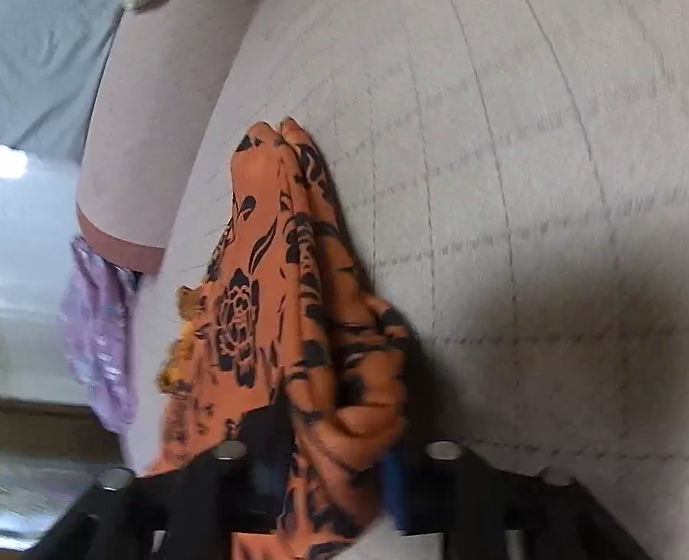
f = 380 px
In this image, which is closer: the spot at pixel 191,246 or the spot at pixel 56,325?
The spot at pixel 191,246.
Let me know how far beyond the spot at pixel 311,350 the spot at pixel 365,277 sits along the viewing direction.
Approx. 0.057 metres.
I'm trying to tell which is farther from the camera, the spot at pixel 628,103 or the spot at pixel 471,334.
The spot at pixel 471,334.
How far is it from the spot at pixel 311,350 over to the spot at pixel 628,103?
Approx. 0.134 metres.
